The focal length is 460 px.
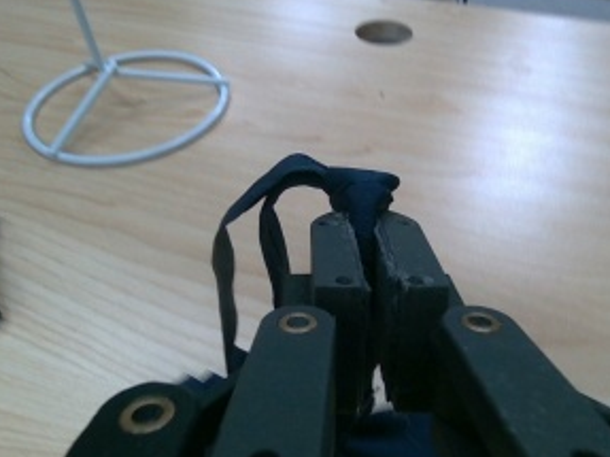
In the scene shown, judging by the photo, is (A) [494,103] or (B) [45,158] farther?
(A) [494,103]

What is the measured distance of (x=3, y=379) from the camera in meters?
0.192

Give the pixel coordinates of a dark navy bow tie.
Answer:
[356,192]

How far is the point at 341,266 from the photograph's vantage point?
3.38 inches

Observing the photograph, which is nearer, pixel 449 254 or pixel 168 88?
pixel 449 254

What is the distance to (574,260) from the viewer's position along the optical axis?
21.9 cm

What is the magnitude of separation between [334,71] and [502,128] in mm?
130

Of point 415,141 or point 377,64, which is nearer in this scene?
point 415,141

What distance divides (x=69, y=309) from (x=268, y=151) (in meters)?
0.139

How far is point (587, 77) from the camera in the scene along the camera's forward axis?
0.329 m

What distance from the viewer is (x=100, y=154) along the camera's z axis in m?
0.289

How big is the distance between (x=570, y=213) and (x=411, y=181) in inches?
3.38

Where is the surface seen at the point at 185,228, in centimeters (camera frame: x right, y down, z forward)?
(-6.2, 0.0, 24.4)

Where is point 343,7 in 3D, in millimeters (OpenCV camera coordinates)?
(36, -204, 423)

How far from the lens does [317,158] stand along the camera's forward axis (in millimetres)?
278

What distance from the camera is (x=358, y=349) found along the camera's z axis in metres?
0.081

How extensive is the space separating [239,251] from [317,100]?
139 mm

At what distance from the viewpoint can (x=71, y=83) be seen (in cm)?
34.7
